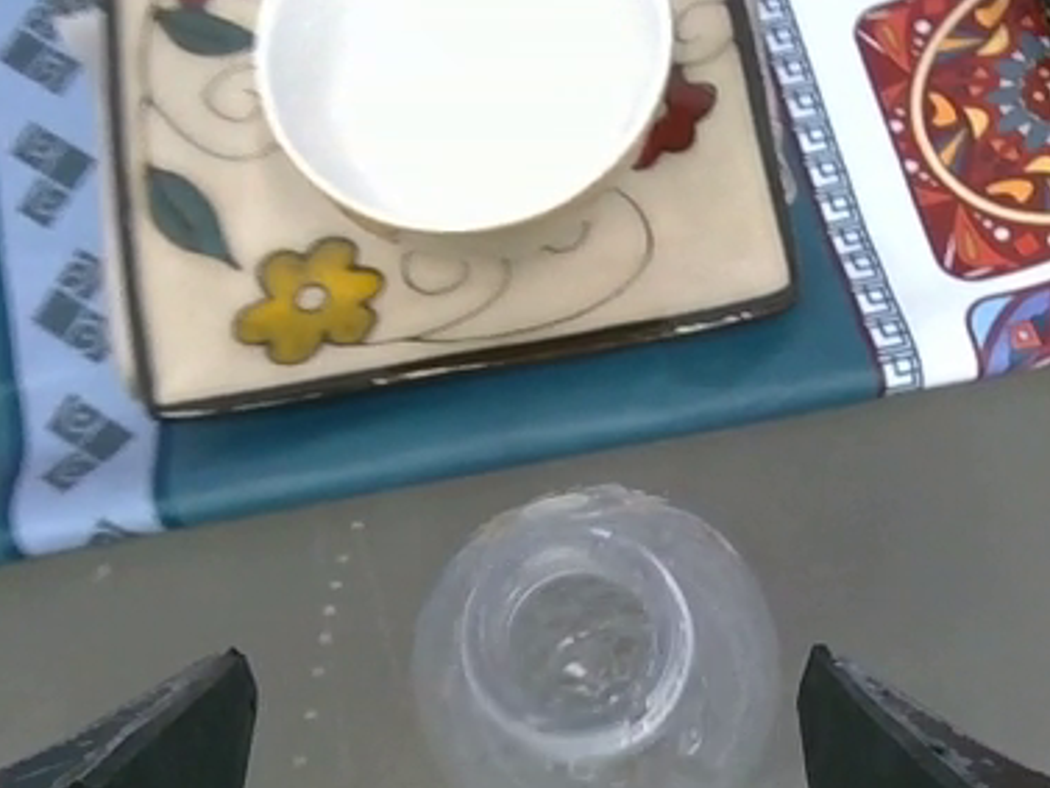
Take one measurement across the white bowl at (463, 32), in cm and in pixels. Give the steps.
Physical size ≈ 11.5 cm
Edges: (257, 48), (669, 48)
Apparent size = 669 - 257 = 412 px
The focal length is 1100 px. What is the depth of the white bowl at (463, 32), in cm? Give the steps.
Depth = focal length × physical size / apparent size = 1100 × 11.5 / 412 = 30.7 cm
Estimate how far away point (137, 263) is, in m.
0.355
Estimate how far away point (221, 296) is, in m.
0.357
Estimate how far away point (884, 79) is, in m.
0.370
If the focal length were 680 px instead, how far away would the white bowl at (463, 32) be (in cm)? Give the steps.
Depth = focal length × physical size / apparent size = 680 × 11.5 / 412 = 19.0 cm
